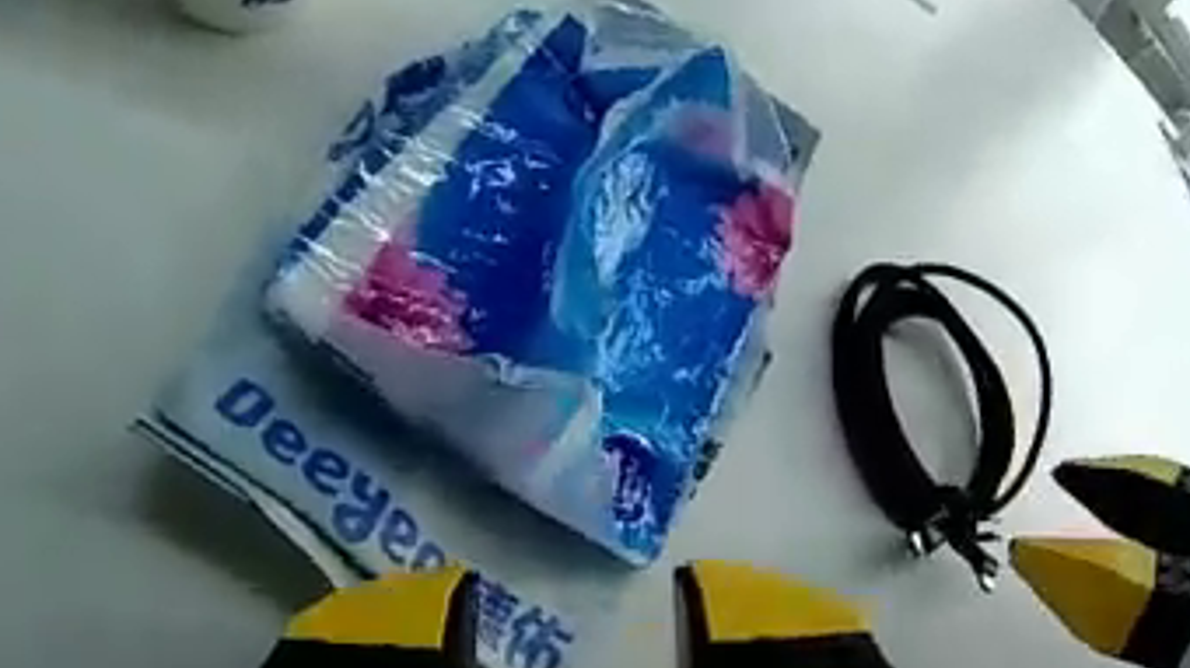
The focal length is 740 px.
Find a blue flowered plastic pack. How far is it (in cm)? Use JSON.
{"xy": [544, 243], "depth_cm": 17.6}
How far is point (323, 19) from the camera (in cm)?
21.0
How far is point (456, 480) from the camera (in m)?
0.151
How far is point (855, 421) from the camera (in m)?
0.233
